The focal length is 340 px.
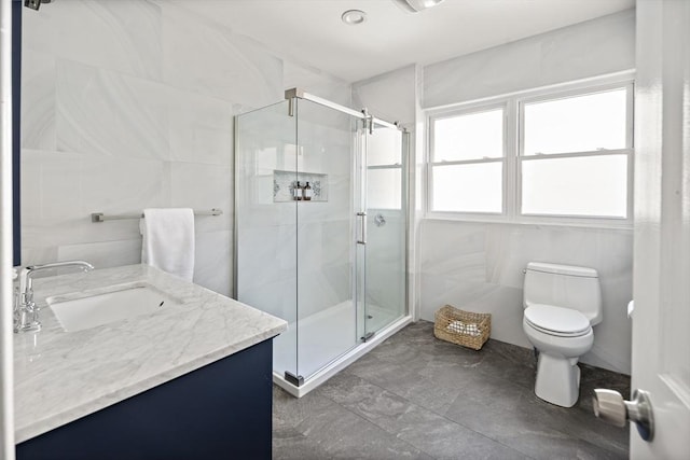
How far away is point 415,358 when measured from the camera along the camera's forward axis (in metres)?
2.43

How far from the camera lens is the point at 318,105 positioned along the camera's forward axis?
7.57 ft

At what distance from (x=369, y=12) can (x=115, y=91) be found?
158 centimetres

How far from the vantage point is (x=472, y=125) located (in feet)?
9.40

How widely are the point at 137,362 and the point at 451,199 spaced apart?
2.68 m

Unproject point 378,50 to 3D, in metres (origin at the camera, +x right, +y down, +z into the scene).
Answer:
(0.27, -1.44, 2.70)

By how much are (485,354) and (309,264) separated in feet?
4.88

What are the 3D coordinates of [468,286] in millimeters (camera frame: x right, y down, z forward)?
(1041, 473, 2848)

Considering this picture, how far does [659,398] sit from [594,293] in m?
2.08

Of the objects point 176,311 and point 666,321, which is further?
point 176,311

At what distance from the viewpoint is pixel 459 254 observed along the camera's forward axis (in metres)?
2.88

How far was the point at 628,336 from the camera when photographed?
2.18m

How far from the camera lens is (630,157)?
2191 millimetres

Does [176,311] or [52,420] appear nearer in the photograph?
[52,420]

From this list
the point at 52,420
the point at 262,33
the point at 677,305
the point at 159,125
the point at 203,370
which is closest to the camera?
the point at 677,305

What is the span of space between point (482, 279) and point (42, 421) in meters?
2.73

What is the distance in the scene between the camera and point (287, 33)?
7.91ft

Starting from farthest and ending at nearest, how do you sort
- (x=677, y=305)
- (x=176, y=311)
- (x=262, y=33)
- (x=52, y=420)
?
1. (x=262, y=33)
2. (x=176, y=311)
3. (x=52, y=420)
4. (x=677, y=305)

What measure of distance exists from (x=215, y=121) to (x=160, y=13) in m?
0.65

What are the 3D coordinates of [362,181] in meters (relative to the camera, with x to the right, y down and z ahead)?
(0.15, -0.40, 2.76)

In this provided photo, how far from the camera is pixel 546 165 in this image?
2.51 m

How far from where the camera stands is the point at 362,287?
2.83 meters

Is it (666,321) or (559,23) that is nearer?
(666,321)
